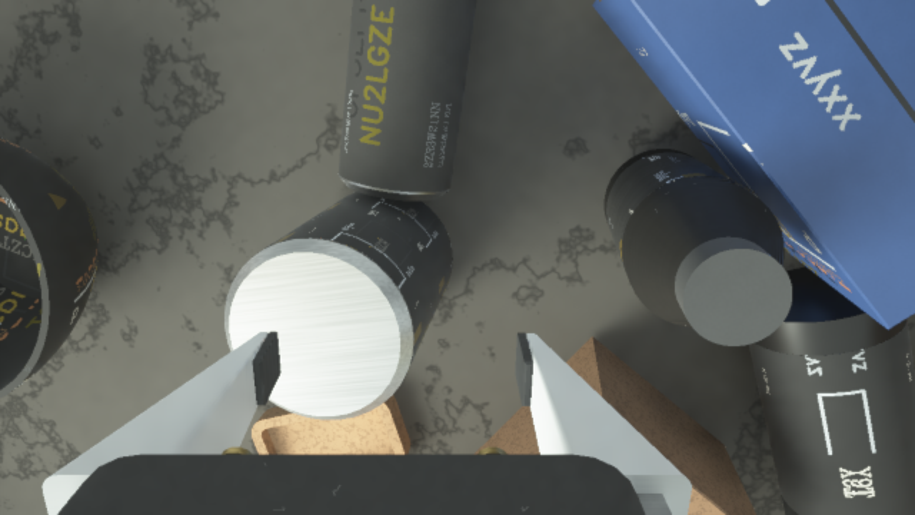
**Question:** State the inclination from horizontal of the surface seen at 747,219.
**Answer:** 63 deg

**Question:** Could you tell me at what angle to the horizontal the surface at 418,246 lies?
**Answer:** 90 deg

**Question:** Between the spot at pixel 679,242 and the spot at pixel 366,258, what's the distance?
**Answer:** 107 mm

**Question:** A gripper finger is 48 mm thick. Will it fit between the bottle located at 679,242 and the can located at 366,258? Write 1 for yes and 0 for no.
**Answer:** 1

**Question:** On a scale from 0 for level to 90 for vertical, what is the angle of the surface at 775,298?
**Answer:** 0 deg

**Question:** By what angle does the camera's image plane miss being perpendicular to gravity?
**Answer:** 18 deg

